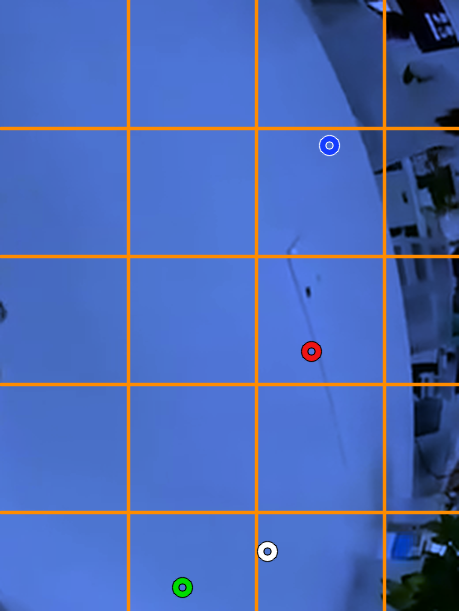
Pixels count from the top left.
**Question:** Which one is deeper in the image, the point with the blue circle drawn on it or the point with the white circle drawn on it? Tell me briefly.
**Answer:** The point with the blue circle drawn on it is deeper.

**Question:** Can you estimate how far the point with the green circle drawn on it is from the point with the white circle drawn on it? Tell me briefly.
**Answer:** approx 11.0 centimetres

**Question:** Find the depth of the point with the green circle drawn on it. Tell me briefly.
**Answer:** Depth: 17.9 centimetres.

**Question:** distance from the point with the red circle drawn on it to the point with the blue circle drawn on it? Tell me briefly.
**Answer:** Straight line: 32.6 centimetres.

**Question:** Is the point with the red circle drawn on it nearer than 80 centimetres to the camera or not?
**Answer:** Yes.

